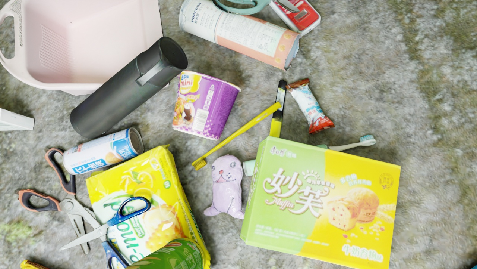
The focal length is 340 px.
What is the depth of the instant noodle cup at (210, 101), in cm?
58.7
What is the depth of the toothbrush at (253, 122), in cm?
60.1
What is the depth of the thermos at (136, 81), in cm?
57.3
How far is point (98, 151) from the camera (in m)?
0.600
